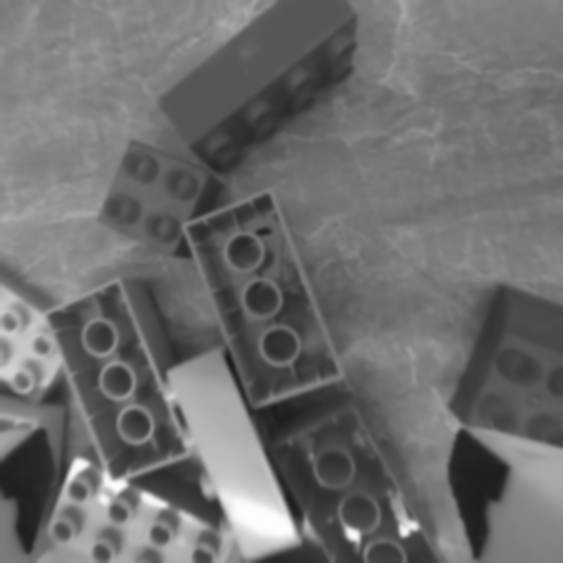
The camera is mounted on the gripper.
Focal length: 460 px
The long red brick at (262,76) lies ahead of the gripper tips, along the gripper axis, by 3.2 inches.
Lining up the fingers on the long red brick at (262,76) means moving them 0.1 inches right and 2.6 inches up.
